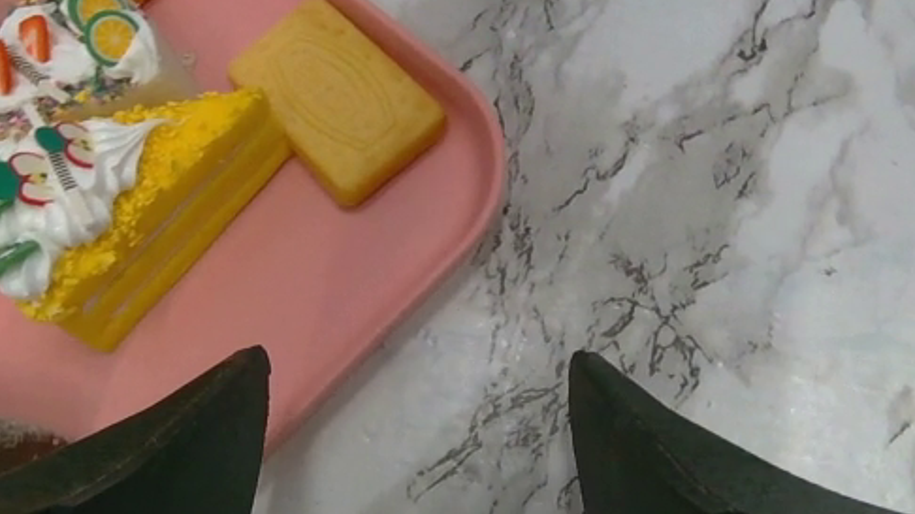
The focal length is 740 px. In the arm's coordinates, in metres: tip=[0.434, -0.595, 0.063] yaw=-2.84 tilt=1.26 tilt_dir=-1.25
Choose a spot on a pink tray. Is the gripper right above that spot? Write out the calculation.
Pink tray: at (307, 279)
Where the gripper would land: (431, 402)
Offset right in the image ~ -0.032 m
Offset up in the image ~ 0.031 m
Image right, in the arm's axes = (cos(yaw), sin(yaw)) = (cos(-2.84), sin(-2.84)) = (-0.955, -0.297)
Image up, in the arm's axes = (-sin(yaw), cos(yaw)) = (0.297, -0.955)
Move = offset right * image right + offset up * image up = -0.032 * (-0.955, -0.297) + 0.031 * (0.297, -0.955) = (0.040, -0.020) m
Goal = tip + move = (0.434, -0.595) + (0.040, -0.020) = (0.474, -0.615) m
Distance to move = sqrt(0.040**2 + (-0.020)**2) = 0.045 m
Lined up (within 0.02 m)? 0.045 >= 0.02, so no
